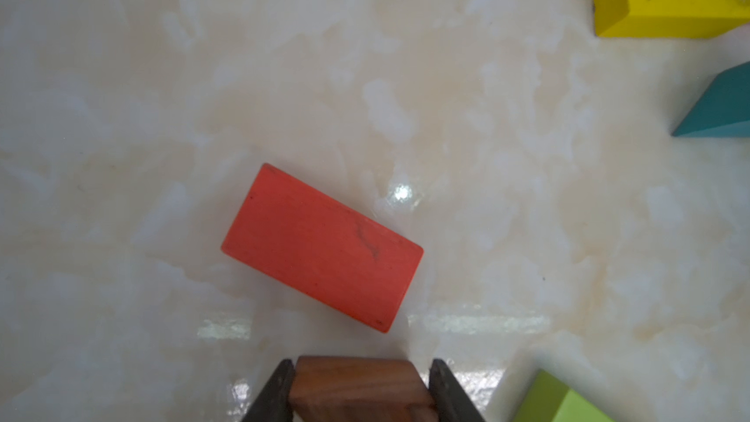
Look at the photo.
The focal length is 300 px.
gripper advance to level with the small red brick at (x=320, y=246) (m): 0.017
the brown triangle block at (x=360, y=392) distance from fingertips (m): 0.017
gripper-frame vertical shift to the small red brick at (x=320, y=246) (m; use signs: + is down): -0.036
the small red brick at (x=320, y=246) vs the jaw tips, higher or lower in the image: higher
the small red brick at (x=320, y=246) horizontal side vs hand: left
